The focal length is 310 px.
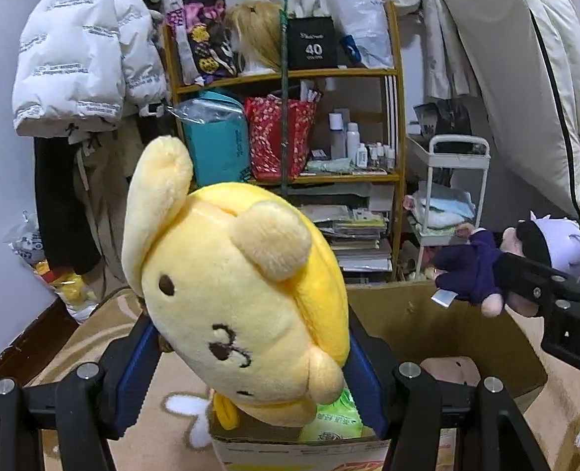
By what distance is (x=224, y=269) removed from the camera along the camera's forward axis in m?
0.073

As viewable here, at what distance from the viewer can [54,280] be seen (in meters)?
0.807

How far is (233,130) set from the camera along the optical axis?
2.729 feet

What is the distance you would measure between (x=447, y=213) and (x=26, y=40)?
1224 mm

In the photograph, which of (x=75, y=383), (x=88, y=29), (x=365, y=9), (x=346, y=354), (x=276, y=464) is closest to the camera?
(x=75, y=383)

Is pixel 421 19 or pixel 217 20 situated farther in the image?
pixel 421 19

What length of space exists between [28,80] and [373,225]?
1.068 meters

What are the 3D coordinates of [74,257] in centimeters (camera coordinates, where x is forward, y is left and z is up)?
(80.3, 68.3, -7.6)

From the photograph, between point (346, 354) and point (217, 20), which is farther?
point (217, 20)

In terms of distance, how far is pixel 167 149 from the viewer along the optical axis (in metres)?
0.071

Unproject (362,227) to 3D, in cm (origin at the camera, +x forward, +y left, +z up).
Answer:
(100.5, -24.2, 2.7)

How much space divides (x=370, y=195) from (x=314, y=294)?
0.984 m

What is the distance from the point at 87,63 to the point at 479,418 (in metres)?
0.804

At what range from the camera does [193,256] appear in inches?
2.89

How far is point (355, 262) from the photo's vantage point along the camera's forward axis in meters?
1.058

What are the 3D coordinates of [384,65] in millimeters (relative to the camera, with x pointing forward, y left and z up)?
(765, -291, 488)

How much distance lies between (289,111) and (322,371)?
0.850 m

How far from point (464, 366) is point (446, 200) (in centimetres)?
73.2

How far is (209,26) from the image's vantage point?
0.731 meters

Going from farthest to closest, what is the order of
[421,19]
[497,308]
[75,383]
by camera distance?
[421,19]
[497,308]
[75,383]

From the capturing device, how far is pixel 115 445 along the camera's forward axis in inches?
8.46

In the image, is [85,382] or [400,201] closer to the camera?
[85,382]

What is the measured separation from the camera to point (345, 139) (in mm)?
974
